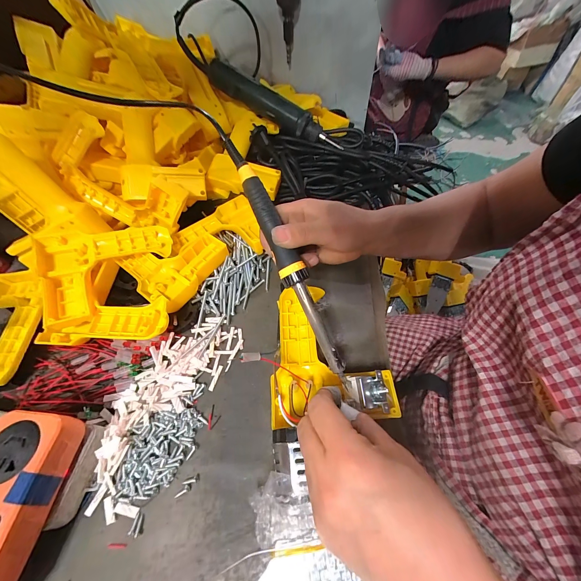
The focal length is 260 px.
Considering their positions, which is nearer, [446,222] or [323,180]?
[446,222]

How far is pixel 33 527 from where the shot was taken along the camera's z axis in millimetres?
188

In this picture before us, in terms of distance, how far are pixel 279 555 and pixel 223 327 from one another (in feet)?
0.70

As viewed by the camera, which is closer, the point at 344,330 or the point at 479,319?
the point at 479,319

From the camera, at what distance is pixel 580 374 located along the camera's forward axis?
153 millimetres

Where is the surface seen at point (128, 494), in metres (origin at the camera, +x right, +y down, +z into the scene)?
(-0.143, 0.180, 0.227)

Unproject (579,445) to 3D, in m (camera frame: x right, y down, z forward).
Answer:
(0.157, 0.084, 0.140)

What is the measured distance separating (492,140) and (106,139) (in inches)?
98.62

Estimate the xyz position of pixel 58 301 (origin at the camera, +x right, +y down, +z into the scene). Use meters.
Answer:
(-0.273, 0.013, 0.304)

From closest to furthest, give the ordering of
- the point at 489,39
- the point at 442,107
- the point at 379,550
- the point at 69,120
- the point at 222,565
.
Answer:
1. the point at 379,550
2. the point at 222,565
3. the point at 69,120
4. the point at 489,39
5. the point at 442,107

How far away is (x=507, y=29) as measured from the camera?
2.283 ft

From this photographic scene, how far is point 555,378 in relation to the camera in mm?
165

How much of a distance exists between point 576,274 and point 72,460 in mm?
404

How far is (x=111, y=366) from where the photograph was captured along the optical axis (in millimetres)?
294

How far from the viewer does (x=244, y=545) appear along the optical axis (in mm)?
206

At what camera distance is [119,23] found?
0.47 meters

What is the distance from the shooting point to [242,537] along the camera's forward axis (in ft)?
0.69

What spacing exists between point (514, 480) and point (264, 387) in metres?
0.22

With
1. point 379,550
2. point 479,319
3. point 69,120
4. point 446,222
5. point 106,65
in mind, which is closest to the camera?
point 379,550

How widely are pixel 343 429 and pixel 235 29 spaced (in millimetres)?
642

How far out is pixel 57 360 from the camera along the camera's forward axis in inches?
12.10

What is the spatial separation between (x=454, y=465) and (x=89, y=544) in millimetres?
335

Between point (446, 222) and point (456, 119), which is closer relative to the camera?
point (446, 222)
